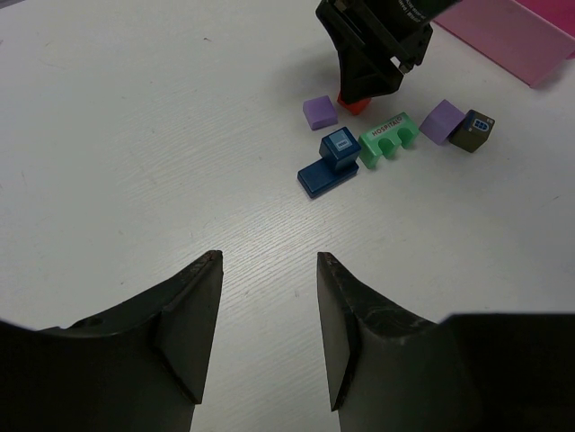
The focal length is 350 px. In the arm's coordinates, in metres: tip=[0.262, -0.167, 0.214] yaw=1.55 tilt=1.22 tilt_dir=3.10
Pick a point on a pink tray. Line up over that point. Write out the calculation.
Pink tray: at (526, 35)
Where the gripper would land: (266, 306)
Gap right in the picture ~ 0.280 m
Gap up in the picture ~ 0.287 m
Picture right, in the arm's axes = (cos(yaw), sin(yaw)) = (cos(1.55), sin(1.55)) = (0.021, 1.000)
Picture up, in the arm's axes = (-sin(yaw), cos(yaw)) = (-1.000, 0.021)
Move = gap right * picture right + gap up * picture up = 0.280 * (0.021, 1.000) + 0.287 * (-1.000, 0.021) = (-0.281, 0.286) m
New position = tip + move = (0.262, -0.167) + (-0.281, 0.286) = (-0.019, 0.119) m
Distance to move = sqrt((-0.281)**2 + 0.286**2) = 0.401 m
Lined up to begin with (within 0.02 m)? 0.401 >= 0.02, so no
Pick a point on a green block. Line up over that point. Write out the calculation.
Green block: at (396, 132)
Where the gripper would land: (266, 306)
Gap right in the picture ~ 0.132 m
Gap up in the picture ~ 0.175 m
Picture right, in the arm's axes = (cos(yaw), sin(yaw)) = (cos(1.55), sin(1.55)) = (0.021, 1.000)
Picture up, in the arm's axes = (-sin(yaw), cos(yaw)) = (-1.000, 0.021)
Move = gap right * picture right + gap up * picture up = 0.132 * (0.021, 1.000) + 0.175 * (-1.000, 0.021) = (-0.172, 0.136) m
New position = tip + move = (0.262, -0.167) + (-0.172, 0.136) = (0.090, -0.031) m
Distance to move = sqrt((-0.172)**2 + 0.136**2) = 0.219 m
Lined up to begin with (within 0.02 m)? 0.219 >= 0.02, so no
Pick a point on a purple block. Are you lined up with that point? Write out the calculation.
Purple block: at (320, 112)
Where the gripper would land: (266, 306)
Gap right in the picture ~ 0.056 m
Gap up in the picture ~ 0.208 m
Picture right, in the arm's axes = (cos(yaw), sin(yaw)) = (cos(1.55), sin(1.55)) = (0.021, 1.000)
Picture up, in the arm's axes = (-sin(yaw), cos(yaw)) = (-1.000, 0.021)
Move = gap right * picture right + gap up * picture up = 0.056 * (0.021, 1.000) + 0.208 * (-1.000, 0.021) = (-0.207, 0.060) m
New position = tip + move = (0.262, -0.167) + (-0.207, 0.060) = (0.055, -0.107) m
Distance to move = sqrt((-0.207)**2 + 0.060**2) = 0.216 m
Lined up (within 0.02 m)? 0.216 >= 0.02, so no
